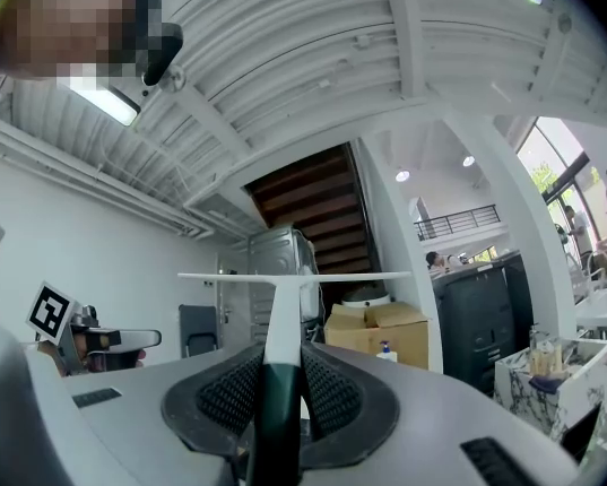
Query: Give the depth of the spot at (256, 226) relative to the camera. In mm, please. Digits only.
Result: 2778
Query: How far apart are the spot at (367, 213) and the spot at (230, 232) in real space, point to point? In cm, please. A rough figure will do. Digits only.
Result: 212
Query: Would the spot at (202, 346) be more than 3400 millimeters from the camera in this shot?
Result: No.
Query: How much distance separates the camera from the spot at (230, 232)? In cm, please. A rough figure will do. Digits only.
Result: 265
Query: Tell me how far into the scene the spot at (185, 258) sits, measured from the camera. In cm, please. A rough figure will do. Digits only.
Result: 229
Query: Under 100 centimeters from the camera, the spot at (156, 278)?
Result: No.
